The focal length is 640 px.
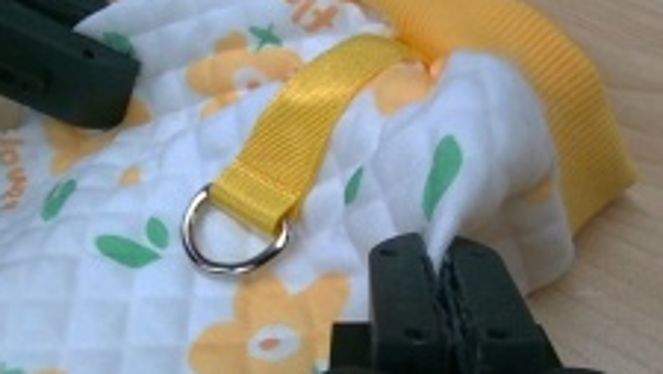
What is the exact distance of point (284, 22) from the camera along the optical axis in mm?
155

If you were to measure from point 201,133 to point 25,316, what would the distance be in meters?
0.049

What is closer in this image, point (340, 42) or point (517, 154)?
point (517, 154)

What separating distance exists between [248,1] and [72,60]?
4.4 cm

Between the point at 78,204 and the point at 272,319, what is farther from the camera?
the point at 78,204

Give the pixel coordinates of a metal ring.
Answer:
(234, 228)

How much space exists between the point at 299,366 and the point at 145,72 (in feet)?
0.329

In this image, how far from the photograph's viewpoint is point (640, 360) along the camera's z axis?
5.06 inches

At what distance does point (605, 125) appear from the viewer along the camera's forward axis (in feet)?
0.443

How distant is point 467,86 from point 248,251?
1.73 inches

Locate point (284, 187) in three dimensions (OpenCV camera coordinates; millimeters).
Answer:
(-8, 0, 111)

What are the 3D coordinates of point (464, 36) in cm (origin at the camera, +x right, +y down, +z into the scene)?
(2.8, -3.1, 13.3)

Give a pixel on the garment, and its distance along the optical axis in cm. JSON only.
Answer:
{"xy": [116, 322], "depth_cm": 10.1}

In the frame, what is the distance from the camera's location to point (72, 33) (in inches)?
6.45

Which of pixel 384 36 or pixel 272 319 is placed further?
pixel 384 36

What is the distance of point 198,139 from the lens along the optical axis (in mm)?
134

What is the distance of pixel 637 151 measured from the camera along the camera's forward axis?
0.158m

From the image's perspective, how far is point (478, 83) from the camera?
0.329 ft

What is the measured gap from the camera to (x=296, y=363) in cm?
9.3
